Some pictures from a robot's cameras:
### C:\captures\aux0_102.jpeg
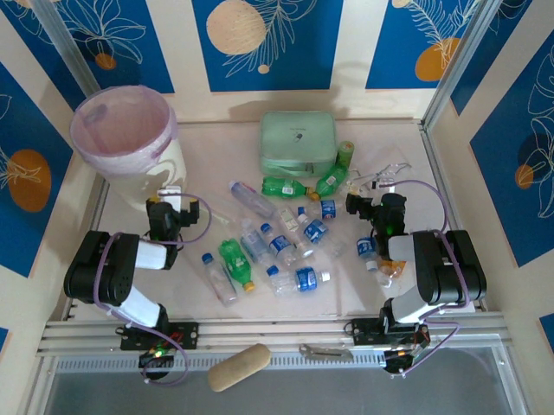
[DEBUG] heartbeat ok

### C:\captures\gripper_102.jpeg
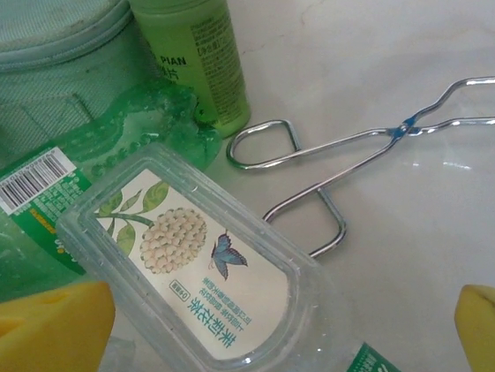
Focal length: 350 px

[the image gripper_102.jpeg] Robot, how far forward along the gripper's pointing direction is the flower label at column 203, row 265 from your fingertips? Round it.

0.02 m

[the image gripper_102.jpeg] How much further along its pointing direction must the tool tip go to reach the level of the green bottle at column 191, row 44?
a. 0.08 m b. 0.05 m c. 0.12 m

c

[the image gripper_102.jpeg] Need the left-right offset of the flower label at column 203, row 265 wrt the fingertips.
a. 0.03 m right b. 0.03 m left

b

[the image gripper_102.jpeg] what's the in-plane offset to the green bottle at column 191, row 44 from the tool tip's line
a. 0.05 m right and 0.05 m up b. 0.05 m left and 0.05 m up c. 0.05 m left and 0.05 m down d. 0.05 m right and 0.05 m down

b

